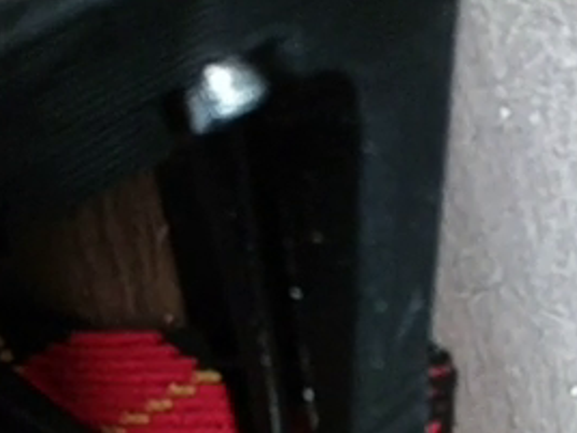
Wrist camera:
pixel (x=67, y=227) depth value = 11 cm.
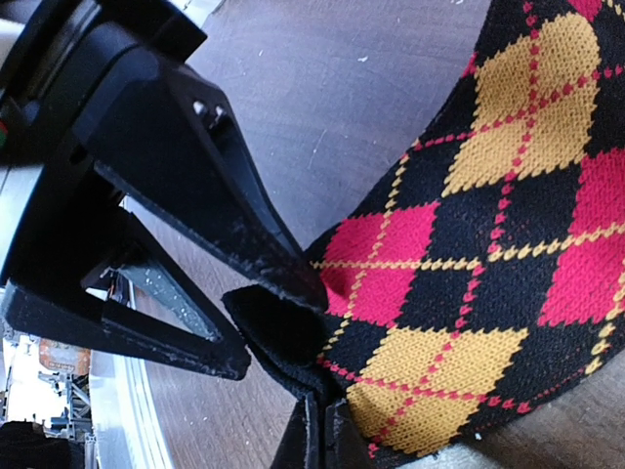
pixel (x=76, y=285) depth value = 7 cm.
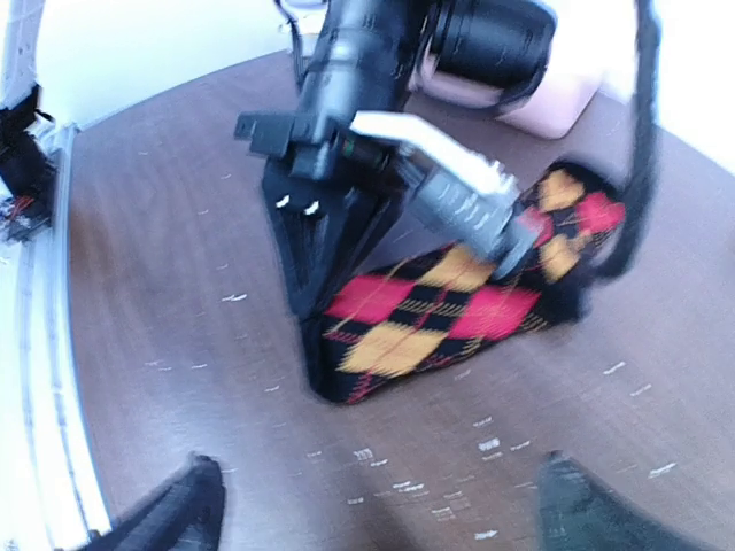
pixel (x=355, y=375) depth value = 19 cm.
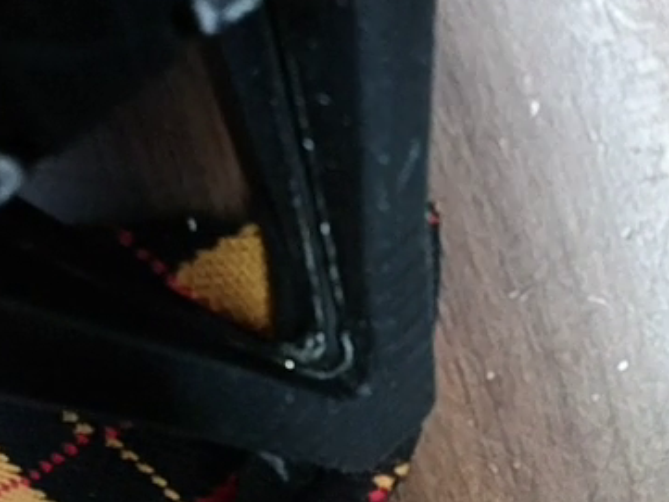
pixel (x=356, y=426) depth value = 8 cm.
